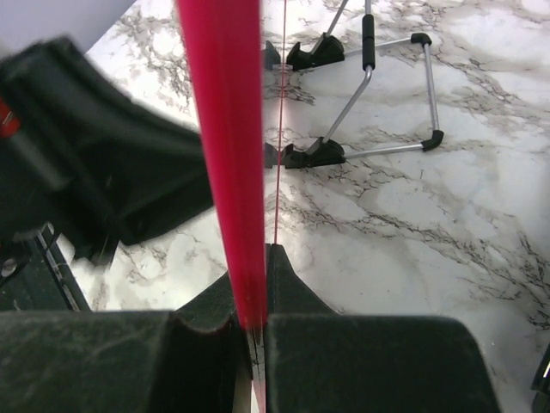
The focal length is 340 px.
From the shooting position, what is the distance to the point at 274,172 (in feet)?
1.298

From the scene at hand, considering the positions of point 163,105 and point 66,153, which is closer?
point 66,153

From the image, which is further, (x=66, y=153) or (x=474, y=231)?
(x=474, y=231)

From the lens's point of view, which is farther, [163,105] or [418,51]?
[163,105]

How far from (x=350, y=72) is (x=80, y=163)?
0.349 meters

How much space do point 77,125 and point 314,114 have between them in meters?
0.303

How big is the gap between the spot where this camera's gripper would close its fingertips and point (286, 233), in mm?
211

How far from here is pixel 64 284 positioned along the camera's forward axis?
0.457 m

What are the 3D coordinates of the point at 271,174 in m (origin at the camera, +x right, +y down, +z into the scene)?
(-0.006, -0.040, 0.396)

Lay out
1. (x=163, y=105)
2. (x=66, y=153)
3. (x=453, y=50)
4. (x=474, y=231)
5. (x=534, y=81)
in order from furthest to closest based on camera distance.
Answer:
(x=163, y=105), (x=453, y=50), (x=534, y=81), (x=474, y=231), (x=66, y=153)

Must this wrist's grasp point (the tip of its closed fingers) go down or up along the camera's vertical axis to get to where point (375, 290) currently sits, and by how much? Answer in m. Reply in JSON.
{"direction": "down", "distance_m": 0.054}

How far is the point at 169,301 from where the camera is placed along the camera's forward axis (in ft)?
1.248

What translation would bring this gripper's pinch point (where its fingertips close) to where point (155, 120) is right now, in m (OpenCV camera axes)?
(-0.059, -0.067, 0.032)

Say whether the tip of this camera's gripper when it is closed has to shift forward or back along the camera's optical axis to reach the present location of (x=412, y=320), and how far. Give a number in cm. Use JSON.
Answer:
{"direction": "back", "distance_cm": 11.6}

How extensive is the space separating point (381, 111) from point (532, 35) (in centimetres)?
16.4

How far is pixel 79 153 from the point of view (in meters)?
0.150

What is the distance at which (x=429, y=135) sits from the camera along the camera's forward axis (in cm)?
34.3

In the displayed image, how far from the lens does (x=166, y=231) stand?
189 millimetres

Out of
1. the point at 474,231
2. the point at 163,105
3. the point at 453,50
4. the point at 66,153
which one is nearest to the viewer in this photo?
the point at 66,153

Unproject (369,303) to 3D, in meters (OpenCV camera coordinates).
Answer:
(0.082, 0.085, 0.302)

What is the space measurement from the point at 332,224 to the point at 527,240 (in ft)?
0.544

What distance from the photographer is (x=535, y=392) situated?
0.237 m

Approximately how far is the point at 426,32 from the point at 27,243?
63.7cm

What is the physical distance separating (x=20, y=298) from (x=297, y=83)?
0.489 meters

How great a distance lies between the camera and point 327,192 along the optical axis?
1.182 feet

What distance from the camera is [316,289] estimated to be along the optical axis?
32.4 cm

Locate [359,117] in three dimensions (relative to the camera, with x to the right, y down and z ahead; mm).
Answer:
(93, -103, 382)
